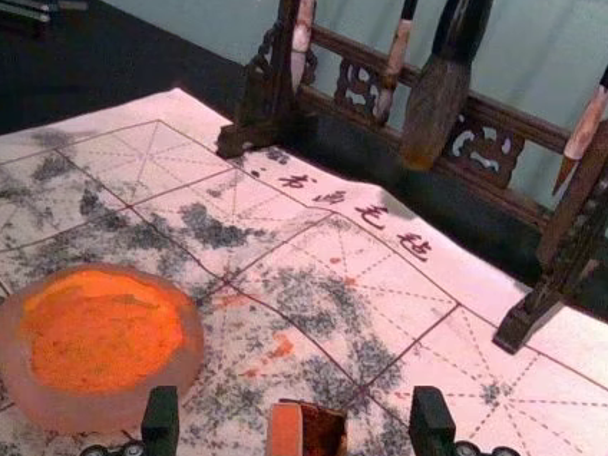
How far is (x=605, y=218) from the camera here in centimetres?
30.1

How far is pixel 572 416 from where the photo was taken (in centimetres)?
28.1

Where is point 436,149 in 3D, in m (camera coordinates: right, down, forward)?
(0.079, -0.047, 0.343)

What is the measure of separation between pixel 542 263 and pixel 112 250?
0.251m

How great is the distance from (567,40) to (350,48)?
157mm

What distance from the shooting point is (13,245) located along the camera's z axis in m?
0.322

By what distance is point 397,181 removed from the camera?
446 mm

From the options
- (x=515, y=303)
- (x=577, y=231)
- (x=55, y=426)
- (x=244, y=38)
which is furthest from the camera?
(x=244, y=38)

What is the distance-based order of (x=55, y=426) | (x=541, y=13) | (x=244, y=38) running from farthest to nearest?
(x=244, y=38)
(x=541, y=13)
(x=55, y=426)

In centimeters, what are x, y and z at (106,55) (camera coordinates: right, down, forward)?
(-21.1, -18.5, 59.0)

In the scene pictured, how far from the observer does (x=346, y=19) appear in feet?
1.720

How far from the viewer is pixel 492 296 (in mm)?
351

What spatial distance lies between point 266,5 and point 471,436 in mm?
468

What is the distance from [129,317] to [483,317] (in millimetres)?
200

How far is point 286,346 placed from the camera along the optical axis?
0.286 m

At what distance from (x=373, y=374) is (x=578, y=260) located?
0.434 ft

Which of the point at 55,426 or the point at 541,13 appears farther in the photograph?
the point at 541,13

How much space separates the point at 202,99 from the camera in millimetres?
530

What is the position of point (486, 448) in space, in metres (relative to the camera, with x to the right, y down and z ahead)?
(0.082, 0.099, 0.259)

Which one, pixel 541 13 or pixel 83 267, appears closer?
pixel 83 267

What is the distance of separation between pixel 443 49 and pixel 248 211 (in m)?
0.162

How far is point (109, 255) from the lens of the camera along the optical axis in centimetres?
32.9

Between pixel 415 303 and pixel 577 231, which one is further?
pixel 415 303
